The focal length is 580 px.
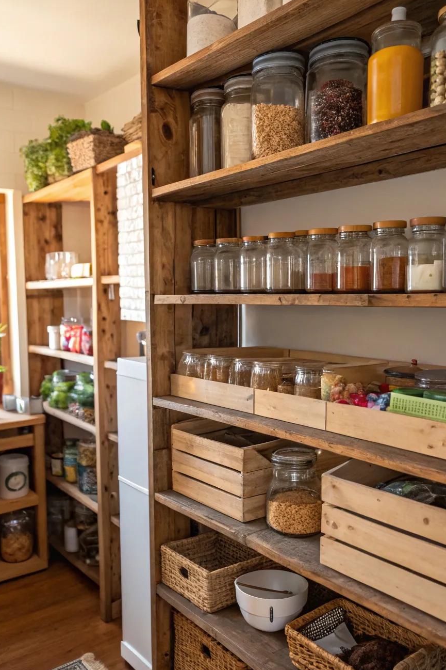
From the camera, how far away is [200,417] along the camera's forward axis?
2017 millimetres

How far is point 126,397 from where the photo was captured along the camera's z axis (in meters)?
2.27

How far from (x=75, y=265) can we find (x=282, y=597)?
1.99m

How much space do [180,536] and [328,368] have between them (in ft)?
3.09

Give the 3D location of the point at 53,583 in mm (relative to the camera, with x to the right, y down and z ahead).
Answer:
(-888, 1303, 3029)

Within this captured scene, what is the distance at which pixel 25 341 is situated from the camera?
11.4 feet

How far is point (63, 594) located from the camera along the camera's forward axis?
2.91 metres

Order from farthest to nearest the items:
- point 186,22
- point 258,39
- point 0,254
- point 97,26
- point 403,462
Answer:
point 0,254, point 97,26, point 186,22, point 258,39, point 403,462

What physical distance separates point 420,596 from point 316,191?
120cm

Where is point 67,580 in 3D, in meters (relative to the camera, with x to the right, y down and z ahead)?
(-0.82, 1.30, 3.06)

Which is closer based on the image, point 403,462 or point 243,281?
point 403,462

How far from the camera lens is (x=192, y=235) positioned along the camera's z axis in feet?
6.63

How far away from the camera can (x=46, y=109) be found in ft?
11.1

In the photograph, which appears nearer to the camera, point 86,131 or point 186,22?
point 186,22

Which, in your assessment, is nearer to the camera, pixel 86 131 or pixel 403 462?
pixel 403 462

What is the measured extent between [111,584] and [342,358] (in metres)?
1.66

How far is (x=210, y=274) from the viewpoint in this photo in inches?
74.6

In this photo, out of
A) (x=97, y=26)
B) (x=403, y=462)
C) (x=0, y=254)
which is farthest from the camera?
(x=0, y=254)

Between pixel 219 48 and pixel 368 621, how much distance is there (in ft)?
5.27

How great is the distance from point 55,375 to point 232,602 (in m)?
1.88

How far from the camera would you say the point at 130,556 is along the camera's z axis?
2310 mm

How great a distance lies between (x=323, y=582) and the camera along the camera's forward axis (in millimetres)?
1347

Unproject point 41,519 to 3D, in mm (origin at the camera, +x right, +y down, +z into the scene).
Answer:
(-999, 1015, 3187)
